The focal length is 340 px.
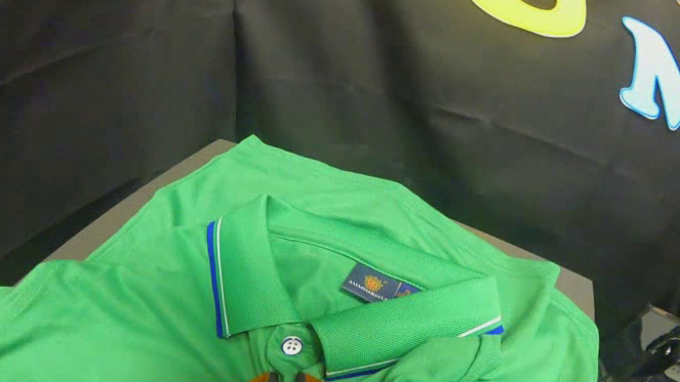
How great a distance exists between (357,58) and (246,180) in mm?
557

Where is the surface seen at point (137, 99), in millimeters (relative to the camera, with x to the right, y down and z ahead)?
(-403, -239, 587)

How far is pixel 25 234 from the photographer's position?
462 millimetres

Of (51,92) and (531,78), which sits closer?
(51,92)

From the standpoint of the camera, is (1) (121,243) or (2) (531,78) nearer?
(1) (121,243)

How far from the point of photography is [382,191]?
287mm

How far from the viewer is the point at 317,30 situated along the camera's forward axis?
0.670 meters

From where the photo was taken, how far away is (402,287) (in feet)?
0.632

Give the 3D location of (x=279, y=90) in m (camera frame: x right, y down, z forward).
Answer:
(-0.136, -0.282, 0.768)

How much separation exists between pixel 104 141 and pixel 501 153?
0.863 meters

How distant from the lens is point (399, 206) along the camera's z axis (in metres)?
0.271

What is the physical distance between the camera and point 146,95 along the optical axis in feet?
1.963

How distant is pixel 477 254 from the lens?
0.766ft

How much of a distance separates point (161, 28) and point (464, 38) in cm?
62.0

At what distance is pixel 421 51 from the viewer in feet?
2.184

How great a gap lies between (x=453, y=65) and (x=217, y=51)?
513 millimetres

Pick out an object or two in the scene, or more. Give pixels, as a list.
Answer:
- white placket button [292,345]
- green polo shirt [142,346]
- dark glossy machine [655,373]

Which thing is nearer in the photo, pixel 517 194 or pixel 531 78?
pixel 531 78
